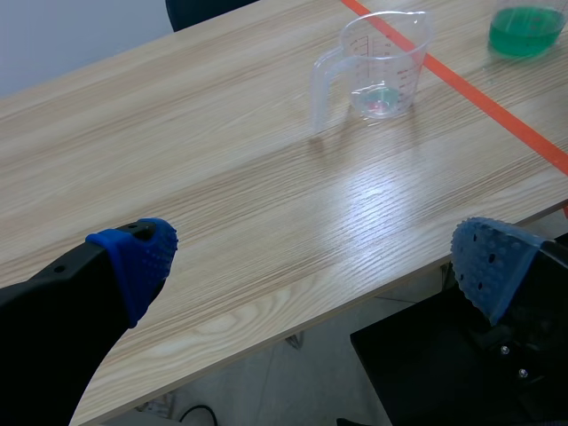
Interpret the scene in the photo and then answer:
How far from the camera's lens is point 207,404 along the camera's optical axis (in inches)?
36.47

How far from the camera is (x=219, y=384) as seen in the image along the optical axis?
950 millimetres

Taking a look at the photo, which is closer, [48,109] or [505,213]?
[505,213]

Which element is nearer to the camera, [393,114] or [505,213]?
[505,213]

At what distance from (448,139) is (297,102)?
0.189 meters

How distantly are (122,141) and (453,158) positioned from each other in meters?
0.410

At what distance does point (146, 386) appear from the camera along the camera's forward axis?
0.276m

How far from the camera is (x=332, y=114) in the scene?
425mm

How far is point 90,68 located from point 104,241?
66.0 centimetres

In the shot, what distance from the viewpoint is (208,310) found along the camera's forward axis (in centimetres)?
30.6

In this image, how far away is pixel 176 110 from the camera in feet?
1.597

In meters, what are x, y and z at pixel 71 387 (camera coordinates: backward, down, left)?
(-0.071, 0.035, 0.044)

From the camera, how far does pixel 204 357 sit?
11.11 inches

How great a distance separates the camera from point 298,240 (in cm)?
33.0

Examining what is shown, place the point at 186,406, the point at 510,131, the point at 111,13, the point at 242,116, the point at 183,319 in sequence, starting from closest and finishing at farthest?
1. the point at 183,319
2. the point at 510,131
3. the point at 242,116
4. the point at 111,13
5. the point at 186,406

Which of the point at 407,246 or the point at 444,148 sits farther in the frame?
the point at 444,148

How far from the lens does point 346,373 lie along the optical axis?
90.9 centimetres

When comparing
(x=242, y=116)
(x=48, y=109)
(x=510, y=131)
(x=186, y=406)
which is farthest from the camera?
(x=186, y=406)

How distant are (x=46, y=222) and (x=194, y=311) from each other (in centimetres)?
23.4

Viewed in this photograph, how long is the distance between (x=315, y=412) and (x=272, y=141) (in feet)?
2.435

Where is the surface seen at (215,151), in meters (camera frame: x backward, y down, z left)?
(-0.423, -0.083, 0.087)

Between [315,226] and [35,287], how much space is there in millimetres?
283

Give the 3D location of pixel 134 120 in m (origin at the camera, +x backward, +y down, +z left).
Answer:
(-0.490, -0.141, 0.215)
